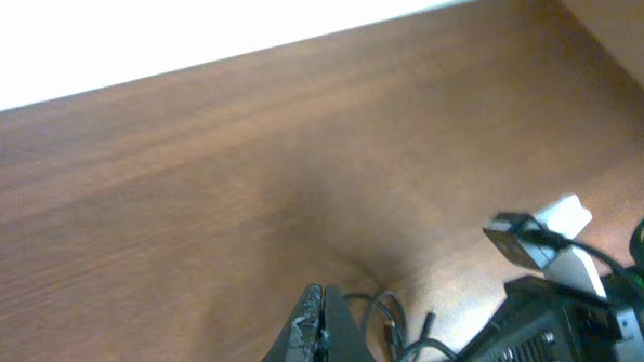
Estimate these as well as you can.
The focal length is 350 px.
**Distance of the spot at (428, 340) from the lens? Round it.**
41 cm

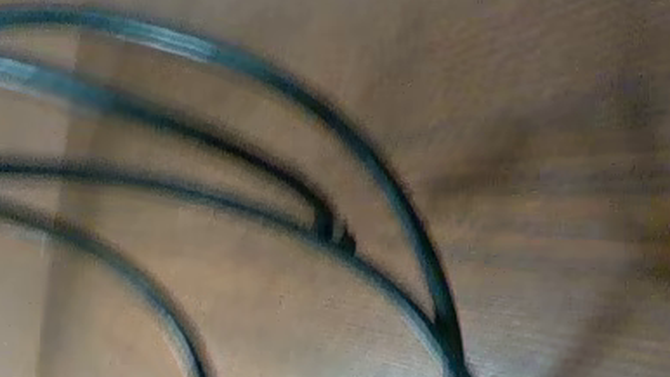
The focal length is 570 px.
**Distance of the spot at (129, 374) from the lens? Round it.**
45 cm

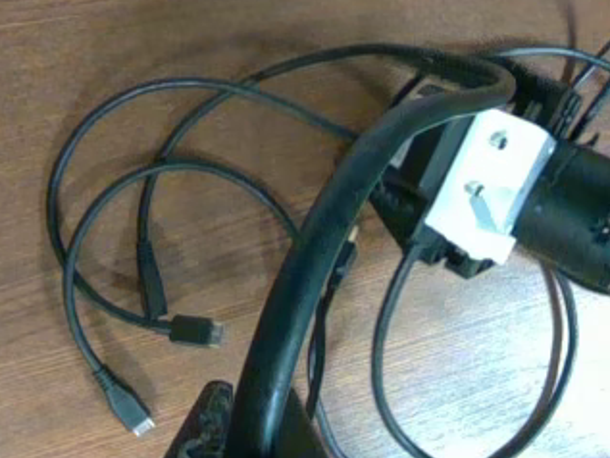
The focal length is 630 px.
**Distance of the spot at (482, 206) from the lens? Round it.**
26 cm

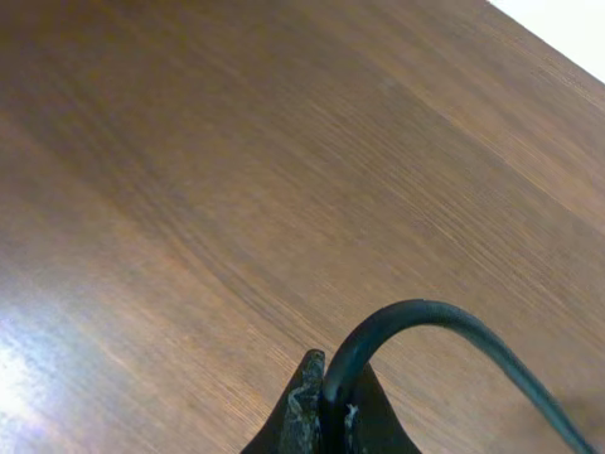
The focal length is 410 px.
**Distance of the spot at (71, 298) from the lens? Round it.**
39 cm

